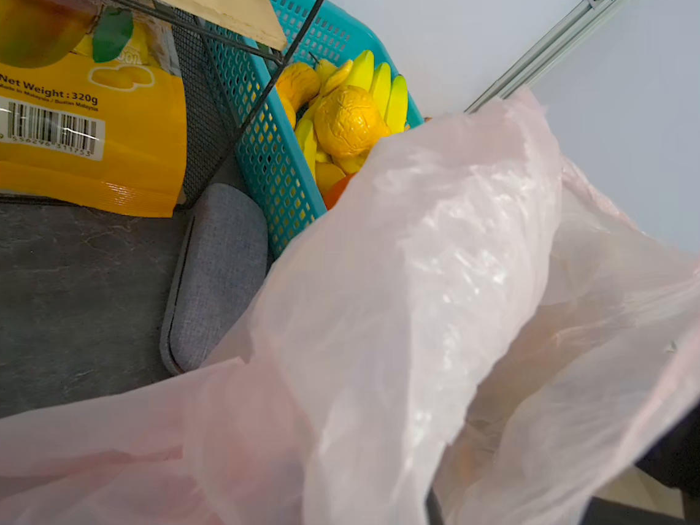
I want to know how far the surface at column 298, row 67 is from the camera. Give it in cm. Approx. 51.3 cm
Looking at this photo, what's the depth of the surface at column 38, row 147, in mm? Approx. 241 mm
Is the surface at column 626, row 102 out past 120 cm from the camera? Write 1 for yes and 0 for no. 0
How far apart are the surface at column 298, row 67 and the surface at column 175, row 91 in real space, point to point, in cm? Approx. 26.2 cm
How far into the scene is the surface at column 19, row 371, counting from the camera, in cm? Approx. 24.8 cm
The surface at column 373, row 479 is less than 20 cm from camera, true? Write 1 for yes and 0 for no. 1
